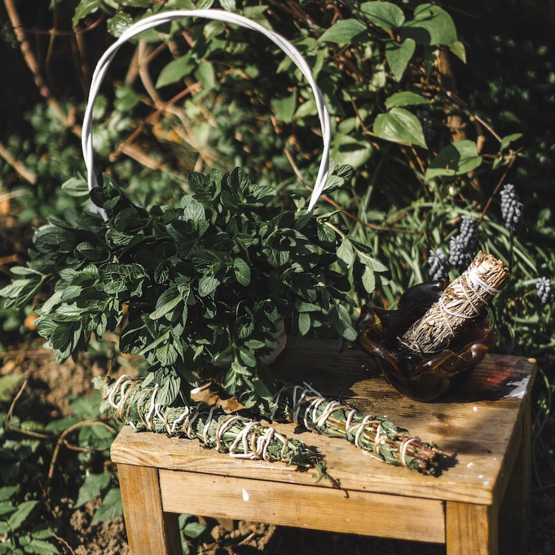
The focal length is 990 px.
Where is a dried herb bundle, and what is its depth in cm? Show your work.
Position in the image: (349, 427)
Endpoints: (203, 373), (441, 462)
Apparent span = sqrt((441 - 203)**2 + (462 - 373)**2) = 254 px
Actual span ~ 20.0 cm
Depth = focal length * actual span / apparent span = 990 * 20.0 / 254 = 78.0 cm
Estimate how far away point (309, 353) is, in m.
0.925
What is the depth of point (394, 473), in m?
0.743
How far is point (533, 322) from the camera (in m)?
1.028
